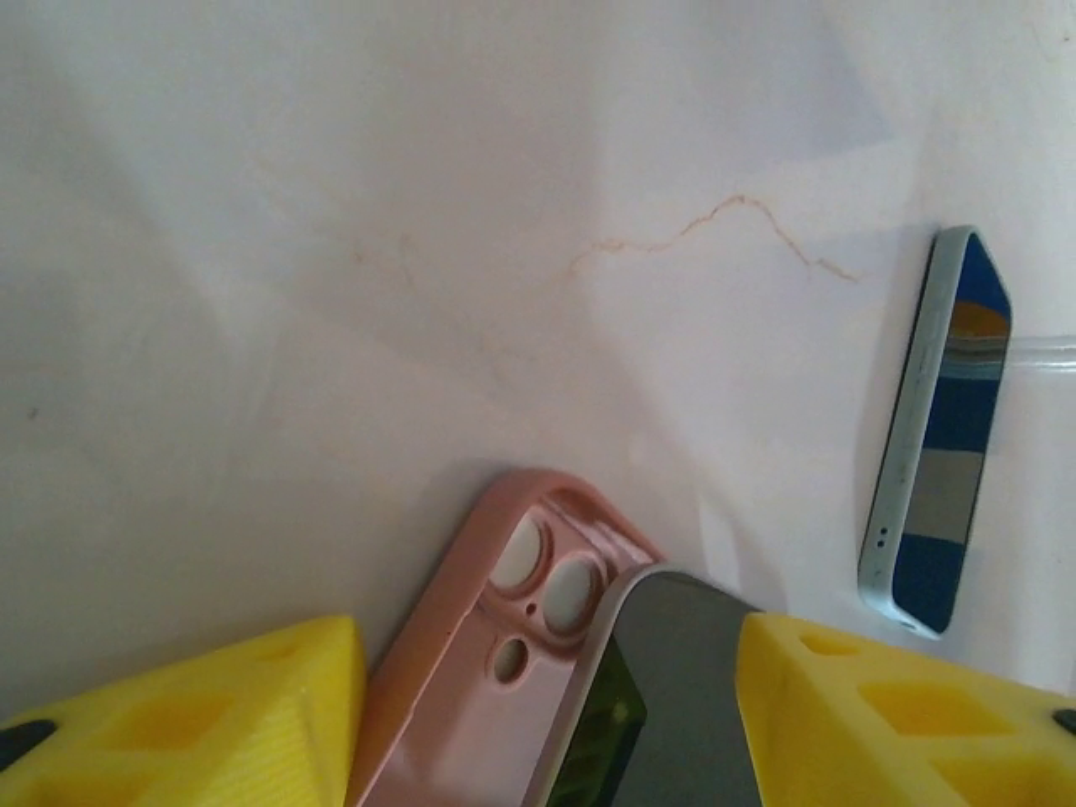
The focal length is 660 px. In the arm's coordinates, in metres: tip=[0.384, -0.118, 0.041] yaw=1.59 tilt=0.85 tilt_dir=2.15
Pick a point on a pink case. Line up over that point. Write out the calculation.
Pink case: pixel (454, 732)
Spot straight below the gripper: (469, 616)
Error right in the image ≈ 0.001 m
Error up in the image ≈ -0.022 m
Image right, in the arm's axes = (cos(yaw), sin(yaw)) = (cos(1.59), sin(1.59)) = (-0.019, 1.000)
Image up, in the arm's axes = (-sin(yaw), cos(yaw)) = (-1.000, -0.019)
Move = error right × image right + error up × image up = 0.001 × (-0.019, 1.000) + (-0.022) × (-1.000, -0.019) = (0.022, 0.001) m
Goal = tip + move = (0.384, -0.118) + (0.022, 0.001) = (0.406, -0.117) m
Length of the move = √(0.022² + 0.001²) = 0.022 m
Lined up already (within 0.02 m)? 0.022 ≥ 0.02, so no
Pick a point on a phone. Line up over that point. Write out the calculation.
Phone: pixel (917, 537)
Spot straight below the gripper: (469, 616)
Error right in the image ≈ 0.186 m
Error up in the image ≈ -0.019 m, ignoring height (the point only appears above the landing spot because of the viewpoint)
Image right, in the arm's axes = (cos(yaw), sin(yaw)) = (cos(1.59), sin(1.59)) = (-0.019, 1.000)
Image up, in the arm's axes = (-sin(yaw), cos(yaw)) = (-1.000, -0.019)
Move = error right × image right + error up × image up = 0.186 × (-0.019, 1.000) + (-0.019) × (-1.000, -0.019) = (0.015, 0.186) m
Goal = tip + move = (0.384, -0.118) + (0.015, 0.186) = (0.399, 0.068) m
Length of the move = √(0.015² + 0.186²) = 0.187 m
Lined up already (within 0.02 m)? 0.187 ≥ 0.02, so no
